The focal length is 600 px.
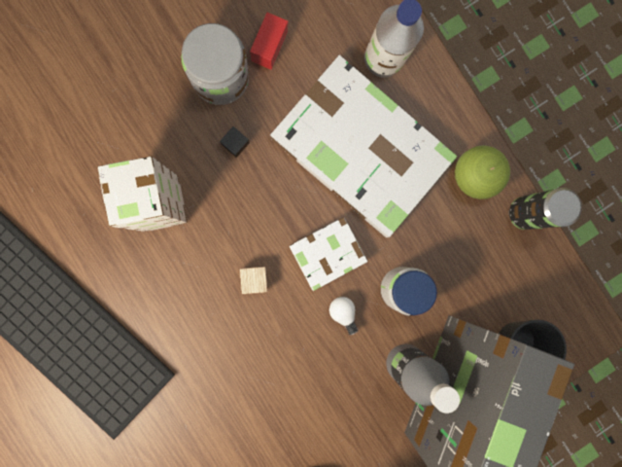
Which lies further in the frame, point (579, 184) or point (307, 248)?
point (579, 184)

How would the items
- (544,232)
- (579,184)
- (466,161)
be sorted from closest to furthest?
1. (466,161)
2. (544,232)
3. (579,184)

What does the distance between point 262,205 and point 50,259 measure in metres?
0.33

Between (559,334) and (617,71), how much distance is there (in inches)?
52.72

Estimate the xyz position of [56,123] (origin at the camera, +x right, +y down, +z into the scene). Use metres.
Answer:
(-0.388, -0.168, 0.917)

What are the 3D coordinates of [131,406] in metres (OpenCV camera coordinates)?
(-0.267, 0.257, 0.894)

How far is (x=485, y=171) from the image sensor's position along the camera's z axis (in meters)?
0.88

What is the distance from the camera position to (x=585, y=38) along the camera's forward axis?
73.77 inches

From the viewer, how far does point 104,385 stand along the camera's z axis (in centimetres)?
89.6

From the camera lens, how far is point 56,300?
0.89m

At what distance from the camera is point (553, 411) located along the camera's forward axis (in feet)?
2.11

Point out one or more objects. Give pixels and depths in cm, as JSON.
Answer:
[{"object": "book", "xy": [362, 146], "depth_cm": 91.3}, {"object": "bulb", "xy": [344, 313], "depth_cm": 89.4}, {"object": "box", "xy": [142, 195], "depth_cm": 72.5}, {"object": "jar", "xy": [408, 291], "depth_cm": 84.4}]

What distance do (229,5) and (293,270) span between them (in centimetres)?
42.5

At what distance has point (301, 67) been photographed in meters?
0.94

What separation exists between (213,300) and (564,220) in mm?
519

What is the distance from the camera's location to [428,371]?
0.77m

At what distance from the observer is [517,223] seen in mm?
928
